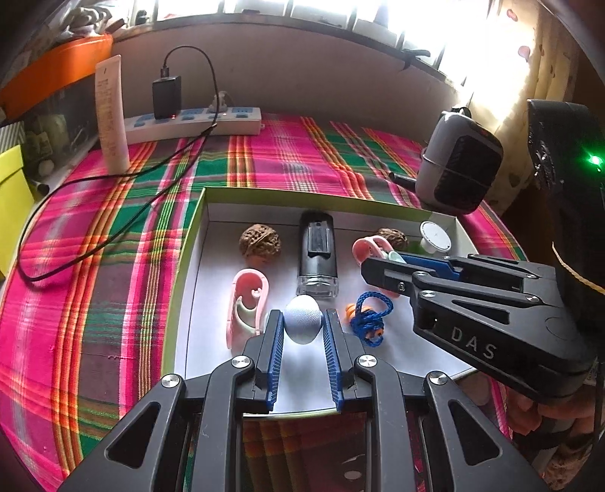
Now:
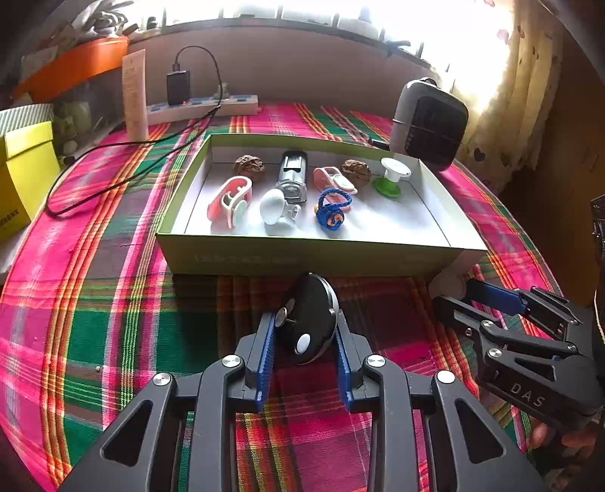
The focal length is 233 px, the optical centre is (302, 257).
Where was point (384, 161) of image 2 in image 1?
[423, 228]
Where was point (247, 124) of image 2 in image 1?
[249, 150]
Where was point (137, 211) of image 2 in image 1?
[120, 300]
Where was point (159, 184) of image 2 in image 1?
[142, 254]
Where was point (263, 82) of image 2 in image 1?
[266, 91]
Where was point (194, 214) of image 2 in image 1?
[194, 319]
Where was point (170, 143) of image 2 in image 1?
[155, 177]
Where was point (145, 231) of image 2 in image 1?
[134, 339]
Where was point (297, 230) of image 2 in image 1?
hidden
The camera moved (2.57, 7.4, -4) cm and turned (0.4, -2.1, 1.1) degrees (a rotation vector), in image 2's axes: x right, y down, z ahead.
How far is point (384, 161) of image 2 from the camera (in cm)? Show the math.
Match in image 1: (423, 228)
Lens distortion: too large to triangulate
Depth by eye ≈ 21.5 cm
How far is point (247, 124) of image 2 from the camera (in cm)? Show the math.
Match in image 1: (249, 150)
Lens distortion: too large to triangulate
Depth by eye ≈ 31.4 cm
